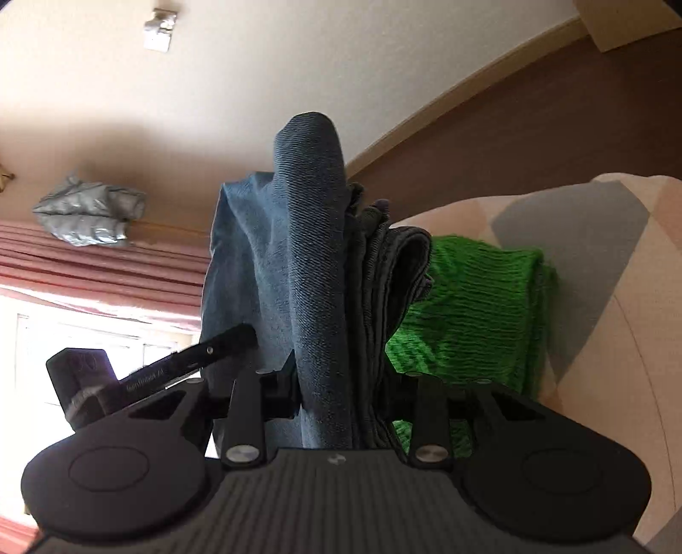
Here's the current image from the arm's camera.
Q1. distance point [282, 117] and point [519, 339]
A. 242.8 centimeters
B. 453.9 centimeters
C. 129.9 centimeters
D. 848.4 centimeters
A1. C

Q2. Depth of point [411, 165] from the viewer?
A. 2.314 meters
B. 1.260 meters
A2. B

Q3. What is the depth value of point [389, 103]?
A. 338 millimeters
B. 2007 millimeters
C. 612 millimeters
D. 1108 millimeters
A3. D

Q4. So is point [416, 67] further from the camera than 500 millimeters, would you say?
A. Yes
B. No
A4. A

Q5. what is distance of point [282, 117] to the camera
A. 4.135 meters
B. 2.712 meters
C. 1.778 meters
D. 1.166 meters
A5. D

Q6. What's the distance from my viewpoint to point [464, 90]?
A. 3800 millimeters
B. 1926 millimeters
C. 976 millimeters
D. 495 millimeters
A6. C

